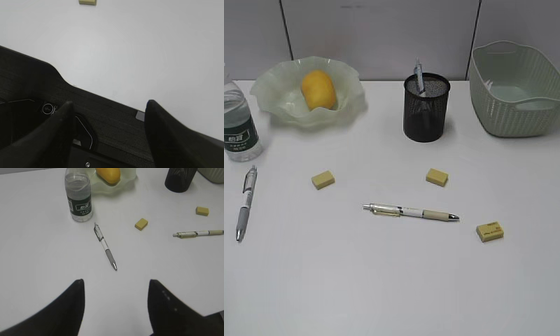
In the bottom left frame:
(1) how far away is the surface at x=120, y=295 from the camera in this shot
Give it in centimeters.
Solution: That's 35.8 cm.
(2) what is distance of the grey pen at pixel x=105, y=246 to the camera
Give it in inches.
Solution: It's roughly 16.5 in from the lens.
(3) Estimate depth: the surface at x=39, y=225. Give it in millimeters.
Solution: Its depth is about 458 mm.
